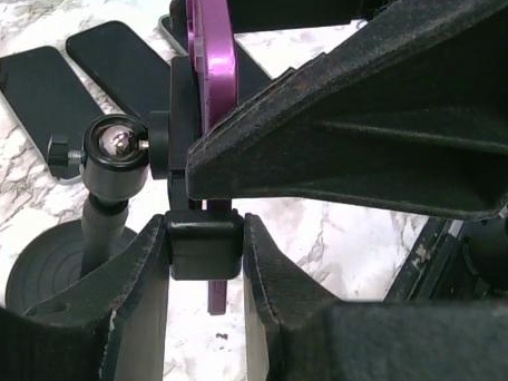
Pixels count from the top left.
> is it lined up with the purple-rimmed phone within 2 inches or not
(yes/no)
No
